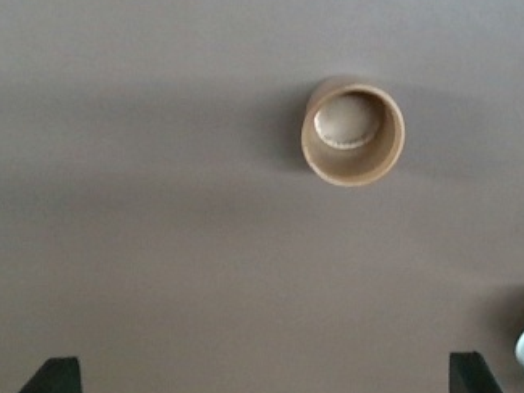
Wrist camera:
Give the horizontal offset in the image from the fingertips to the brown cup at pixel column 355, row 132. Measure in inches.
2.3 inches right
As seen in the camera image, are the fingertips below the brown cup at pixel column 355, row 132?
yes
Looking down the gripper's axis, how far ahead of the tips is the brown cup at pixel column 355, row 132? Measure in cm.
43.6 centimeters
